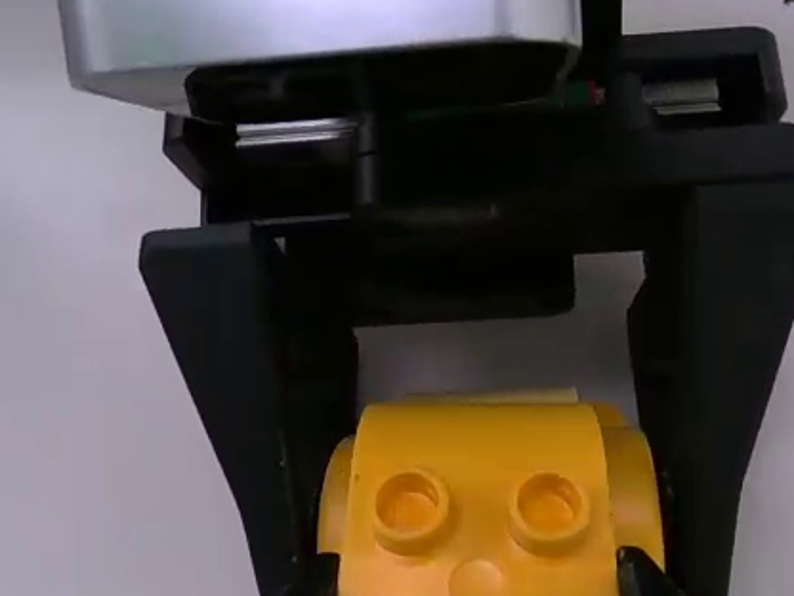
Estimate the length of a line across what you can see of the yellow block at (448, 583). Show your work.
Physical size ≈ 3.1 cm
Endpoints: (340, 583), (615, 583)
Size in the image = 615 − 340 = 275 px
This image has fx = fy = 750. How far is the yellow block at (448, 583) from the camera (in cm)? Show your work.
Distance from the camera = focal length × physical size ÷ size in the image = 750 × 3.1 ÷ 275 = 8.5 cm
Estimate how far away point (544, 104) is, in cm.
11.0
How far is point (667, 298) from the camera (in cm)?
11.5
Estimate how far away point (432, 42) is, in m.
0.061
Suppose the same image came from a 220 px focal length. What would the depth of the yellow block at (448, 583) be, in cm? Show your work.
Distance from the camera = focal length × physical size ÷ size in the image = 220 × 3.1 ÷ 275 = 2.5 cm
